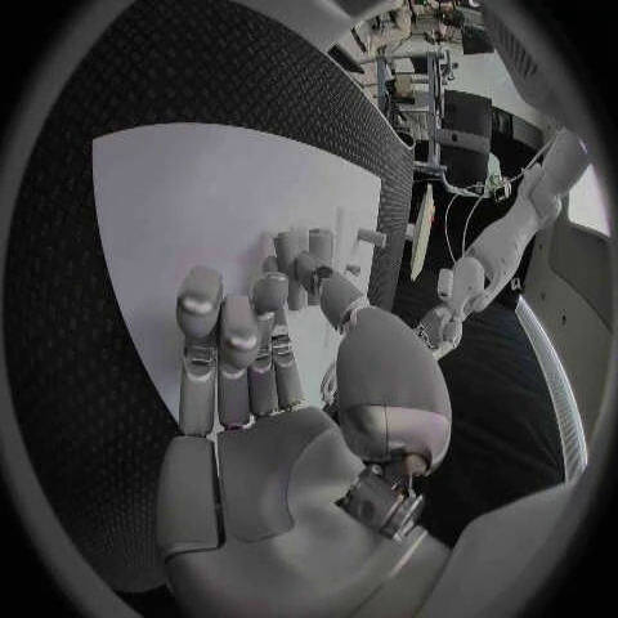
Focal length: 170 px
### Range to the spot at pixel 323,386?
A. 128 centimeters
B. 64 centimeters
C. 32 centimeters
C. 32 centimeters

### Range to the spot at pixel 316,377?
A. 10 centimeters
B. 29 centimeters
C. 51 centimeters
D. 17 centimeters
B. 29 centimeters

### Range to the spot at pixel 170,236?
A. 17 centimeters
B. 8 centimeters
C. 4 centimeters
D. 34 centimeters
B. 8 centimeters

### Range to the spot at pixel 339,129?
A. 3 centimeters
B. 16 centimeters
C. 9 centimeters
D. 5 centimeters
B. 16 centimeters

### Range to the spot at pixel 366,169?
A. 24 centimeters
B. 47 centimeters
A. 24 centimeters

